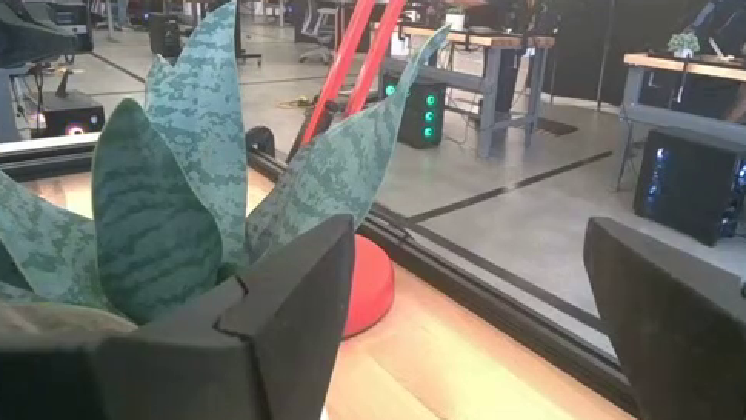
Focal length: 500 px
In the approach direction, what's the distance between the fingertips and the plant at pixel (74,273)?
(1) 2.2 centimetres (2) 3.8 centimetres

(2)

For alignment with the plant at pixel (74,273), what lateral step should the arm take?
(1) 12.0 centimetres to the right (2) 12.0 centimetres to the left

(2)

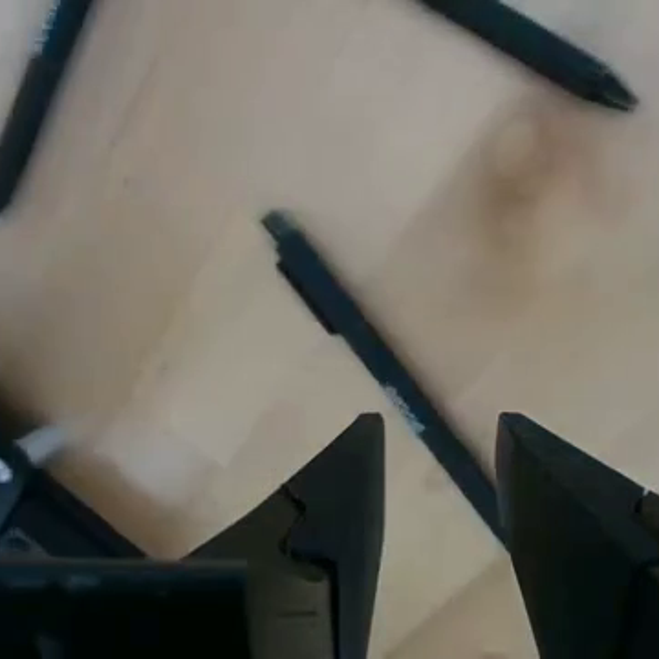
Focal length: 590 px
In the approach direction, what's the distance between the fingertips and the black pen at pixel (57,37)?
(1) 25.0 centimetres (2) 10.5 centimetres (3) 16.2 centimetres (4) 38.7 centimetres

(2)

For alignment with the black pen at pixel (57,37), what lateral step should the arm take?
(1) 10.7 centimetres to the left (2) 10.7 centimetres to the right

(1)

